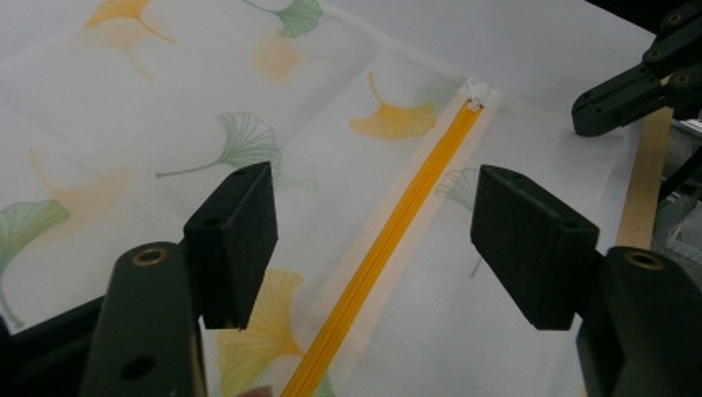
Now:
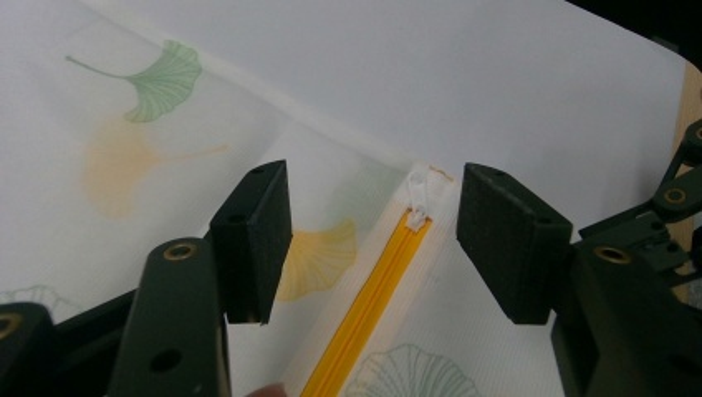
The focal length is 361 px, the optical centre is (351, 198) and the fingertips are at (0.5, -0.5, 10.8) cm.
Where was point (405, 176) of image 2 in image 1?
[465, 82]
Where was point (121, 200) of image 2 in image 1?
[282, 78]
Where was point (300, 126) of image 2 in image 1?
[390, 52]
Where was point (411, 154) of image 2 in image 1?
[467, 73]
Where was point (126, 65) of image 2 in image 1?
[273, 4]
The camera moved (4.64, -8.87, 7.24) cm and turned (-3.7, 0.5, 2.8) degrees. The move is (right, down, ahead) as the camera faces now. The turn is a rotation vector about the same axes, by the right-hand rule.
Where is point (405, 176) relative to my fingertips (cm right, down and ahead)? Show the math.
Match in image 1: (465, 82)
Lens distortion: small
Corrected for the turn = (465, 82) rotated by (3.7, -0.5, -2.8) degrees = (458, 51)
Parallax in y = 51 - 176 = -125 px
Pixels from centre = 51 - 198 = -147 px
Depth = (focal length * move down - pixels from centre * move ahead) / parallax = (361 * (-8.87) - (-147) * 7.24) / (-125) = (-3202.07 - (-1064.28)) / (-125) = -2137.79 / (-125) = 17.1 cm
Right of the camera = (x - centre x) * depth / focal length = (405 - 351) * 17.1 / 361 = 2.6 cm
Down from the camera = (y - centre y) * depth / focal length = (176 - 198) * 17.1 / 361 = -1.0 cm
From the fingertips = (right, down, depth) - fingertips = (2.6, -1.0, 17.1) - (0.5, -0.5, 10.8) = (2.1, -0.5, 6.3) cm
If I closed now, would that point be between the fingertips? no
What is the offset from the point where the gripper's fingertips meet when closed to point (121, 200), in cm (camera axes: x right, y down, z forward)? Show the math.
Match in image 1: (282, 78)
Lens distortion: small
Corrected for the turn = (282, 78) rotated by (3.7, -0.5, -2.8) degrees = (271, 55)
Parallax in x = 271 - 121 = 150 px
Pixels from centre = 271 - 351 = -80 px
Depth = (focal length * move right - pixels from centre * move ahead) / parallax = (361 * 4.64 - (-80) * 7.24) / 150 = (1675.04 - (-579.2)) / 150 = 2254.24 / 150 = 15.0 cm
Right of the camera = (x - centre x) * depth / focal length = (121 - 351) * 15.0 / 361 = -9.6 cm
Down from the camera = (y - centre y) * depth / focal length = (200 - 198) * 15.0 / 361 = 0.1 cm
From the fingertips = (right, down, depth) - fingertips = (-9.6, 0.1, 15.0) - (0.5, -0.5, 10.8) = (-10.1, 0.6, 4.2) cm
If I closed now, would that point be between the fingertips? no
